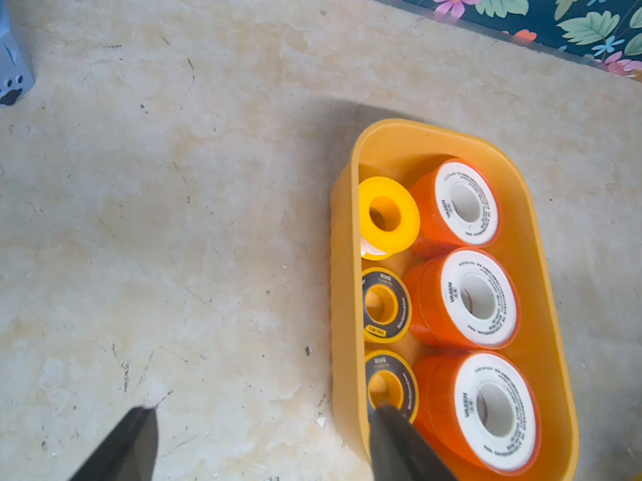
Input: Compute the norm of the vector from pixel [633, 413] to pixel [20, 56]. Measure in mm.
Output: 596 millimetres
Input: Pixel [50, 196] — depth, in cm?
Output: 23.4 centimetres
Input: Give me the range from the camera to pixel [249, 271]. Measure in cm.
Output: 28.0 centimetres
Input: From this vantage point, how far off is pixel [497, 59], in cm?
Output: 47.6 centimetres
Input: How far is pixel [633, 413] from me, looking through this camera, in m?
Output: 0.394 metres
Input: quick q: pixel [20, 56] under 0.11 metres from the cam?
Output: no
